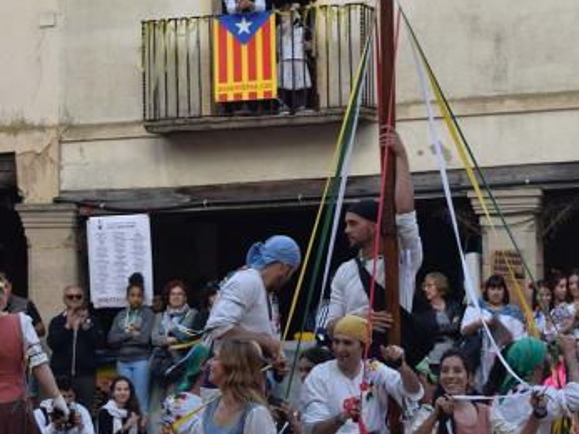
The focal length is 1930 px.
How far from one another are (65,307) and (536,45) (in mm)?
5682

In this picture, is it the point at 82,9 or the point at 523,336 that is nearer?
the point at 523,336

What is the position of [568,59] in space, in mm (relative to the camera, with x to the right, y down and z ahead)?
(2893, -1644, 19988)

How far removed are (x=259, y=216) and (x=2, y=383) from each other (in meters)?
12.3

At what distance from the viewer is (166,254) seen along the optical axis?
2365 cm

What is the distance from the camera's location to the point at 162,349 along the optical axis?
19.3 m

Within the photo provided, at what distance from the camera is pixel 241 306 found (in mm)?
10672

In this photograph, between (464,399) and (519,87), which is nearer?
(464,399)

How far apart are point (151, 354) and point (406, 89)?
12.9 ft

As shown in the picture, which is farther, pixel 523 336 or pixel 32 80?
pixel 32 80

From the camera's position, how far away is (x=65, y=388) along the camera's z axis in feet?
64.1

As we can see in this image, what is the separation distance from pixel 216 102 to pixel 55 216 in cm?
237

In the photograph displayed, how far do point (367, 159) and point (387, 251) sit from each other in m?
10.0

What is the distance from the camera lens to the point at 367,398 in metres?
10.3

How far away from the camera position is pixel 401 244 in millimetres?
11166

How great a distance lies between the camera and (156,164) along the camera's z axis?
21.7m

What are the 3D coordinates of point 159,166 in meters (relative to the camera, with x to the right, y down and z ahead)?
(-1.43, -0.56, 21.67)

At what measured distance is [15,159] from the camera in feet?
72.7

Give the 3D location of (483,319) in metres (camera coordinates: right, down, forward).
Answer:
(1.07, 0.57, 10.66)

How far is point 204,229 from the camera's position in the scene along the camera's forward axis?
23710mm

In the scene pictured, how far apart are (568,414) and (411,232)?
4.62ft
